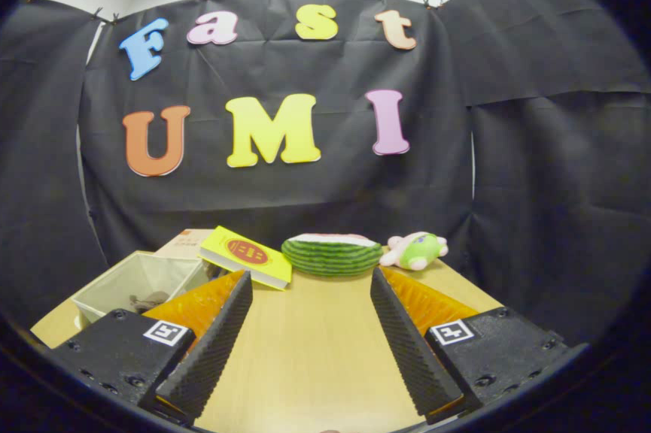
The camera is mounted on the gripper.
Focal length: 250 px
Along its longest axis, the striped green watermelon toy @ (332, 252) measures 28.7 centimetres.
The small green-and-pink plush toy @ (418, 250) lies at a distance from the yellow book @ (244, 256) of about 49.0 centimetres.
Depth-wise, of the bare light wooden tabletop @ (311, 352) and the striped green watermelon toy @ (332, 252), the nearer is the bare light wooden tabletop.
From the lens, the small green-and-pink plush toy @ (418, 250) is about 63.3 centimetres away.
